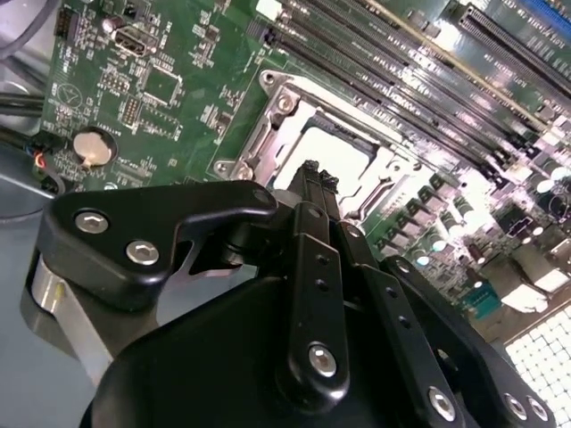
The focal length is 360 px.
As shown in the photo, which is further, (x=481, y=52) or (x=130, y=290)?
(x=481, y=52)

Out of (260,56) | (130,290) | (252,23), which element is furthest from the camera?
(260,56)

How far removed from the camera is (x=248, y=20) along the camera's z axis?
15.8 cm

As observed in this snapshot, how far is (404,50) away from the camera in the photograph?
16.1cm

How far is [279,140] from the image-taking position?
183 mm

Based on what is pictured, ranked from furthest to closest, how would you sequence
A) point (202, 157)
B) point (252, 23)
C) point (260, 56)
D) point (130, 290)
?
point (202, 157)
point (260, 56)
point (252, 23)
point (130, 290)

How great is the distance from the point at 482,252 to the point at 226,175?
0.167 meters

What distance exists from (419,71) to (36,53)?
0.195 m

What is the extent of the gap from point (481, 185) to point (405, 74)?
3.28 inches

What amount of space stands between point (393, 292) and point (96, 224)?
73 millimetres

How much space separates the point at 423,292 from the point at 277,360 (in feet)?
0.201

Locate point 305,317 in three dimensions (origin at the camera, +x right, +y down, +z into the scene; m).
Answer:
(0.004, 0.021, 0.070)

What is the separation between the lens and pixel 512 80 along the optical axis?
17.0 centimetres

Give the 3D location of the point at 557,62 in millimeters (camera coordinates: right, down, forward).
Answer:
(129, -70, 165)

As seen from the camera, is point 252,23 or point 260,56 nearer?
point 252,23

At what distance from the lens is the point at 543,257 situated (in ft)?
0.689

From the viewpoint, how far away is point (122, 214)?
0.079 meters

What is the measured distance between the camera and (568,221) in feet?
0.681

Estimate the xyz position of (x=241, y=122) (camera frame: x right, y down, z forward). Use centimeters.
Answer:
(-2.2, -4.7, 18.6)

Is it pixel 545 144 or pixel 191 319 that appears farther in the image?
pixel 545 144

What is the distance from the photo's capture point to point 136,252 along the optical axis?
0.071 metres

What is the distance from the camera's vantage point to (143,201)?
0.086 meters

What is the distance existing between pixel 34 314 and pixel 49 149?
0.135 m
